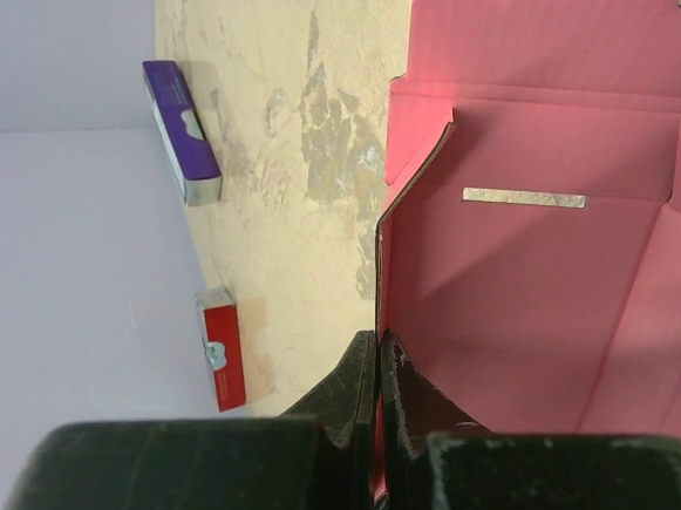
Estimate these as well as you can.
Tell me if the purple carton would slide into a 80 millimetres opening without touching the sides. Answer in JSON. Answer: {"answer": true}
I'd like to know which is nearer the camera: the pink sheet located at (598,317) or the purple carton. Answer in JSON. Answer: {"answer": "pink sheet"}
